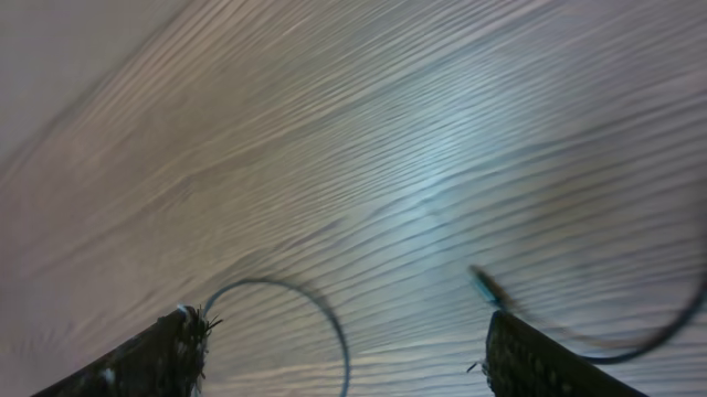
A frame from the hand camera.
[INFO] camera-to-point at (554, 269) distance: 0.252 meters
[INFO] farther from viewpoint the point at (141, 32) vs the point at (578, 190): The point at (141, 32)
[INFO] the point at (457, 119) camera range: 0.267 meters
[INFO] the point at (284, 314) z distance from camera: 0.351 meters
[INFO] the point at (331, 321) distance from lens: 0.330 meters
[INFO] the point at (369, 242) observed depth: 0.306 meters
[INFO] the point at (284, 314) / the point at (578, 190) distance: 0.273 meters
